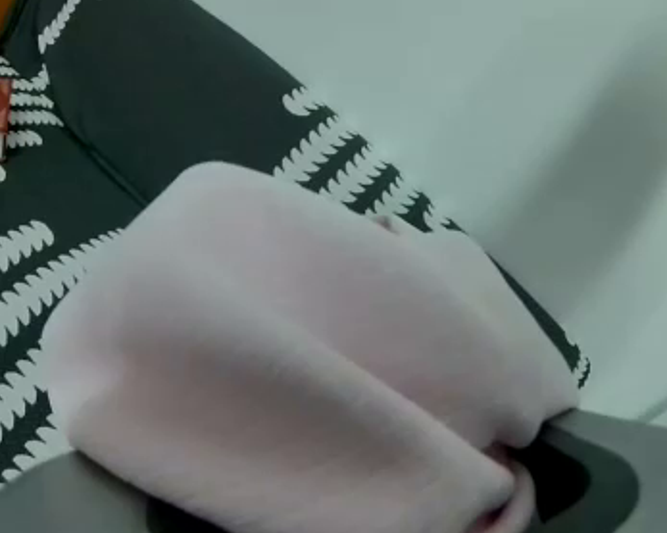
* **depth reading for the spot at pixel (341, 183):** 40.6 centimetres
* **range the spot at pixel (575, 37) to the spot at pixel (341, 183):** 43.2 centimetres
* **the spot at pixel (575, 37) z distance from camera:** 26.5 centimetres
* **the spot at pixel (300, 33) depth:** 38.0 centimetres
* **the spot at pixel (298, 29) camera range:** 37.7 centimetres
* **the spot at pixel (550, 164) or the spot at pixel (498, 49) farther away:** The spot at pixel (550, 164)
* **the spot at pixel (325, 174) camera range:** 40.5 centimetres
